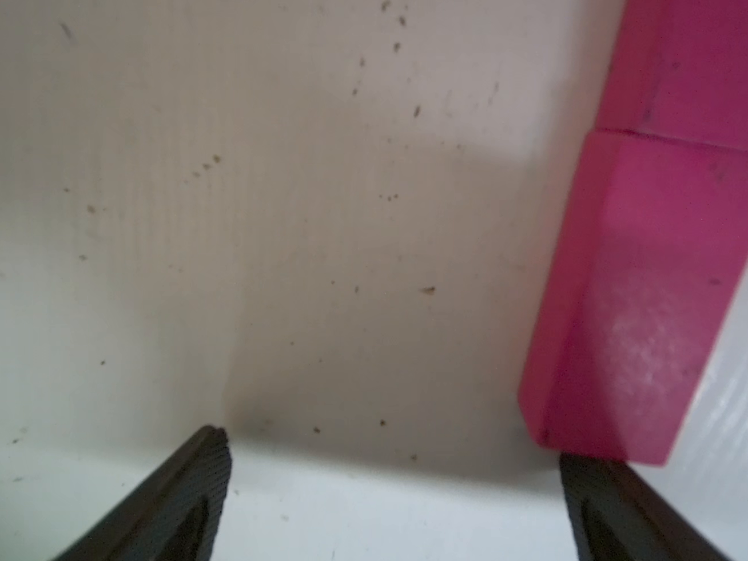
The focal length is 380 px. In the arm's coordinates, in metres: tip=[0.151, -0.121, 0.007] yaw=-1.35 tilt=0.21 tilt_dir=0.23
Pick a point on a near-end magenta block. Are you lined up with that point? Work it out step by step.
Near-end magenta block: pixel (640, 303)
Where the gripper would land: (398, 439)
Gap right in the image ~ 0.047 m
Gap up in the image ~ 0.041 m
Image right, in the arm's axes = (cos(yaw), sin(yaw)) = (cos(-1.35), sin(-1.35)) = (0.219, -0.976)
Image up, in the arm's axes = (-sin(yaw), cos(yaw)) = (0.976, 0.219)
Move = gap right * image right + gap up * image up = 0.047 * (0.219, -0.976) + 0.041 * (0.976, 0.219) = (0.050, -0.037) m
Goal = tip + move = (0.151, -0.121) + (0.050, -0.037) = (0.201, -0.158) m
Length of the move = sqrt(0.050**2 + (-0.037)**2) = 0.062 m
Lined up (within 0.02 m)? 0.062 >= 0.02, so no
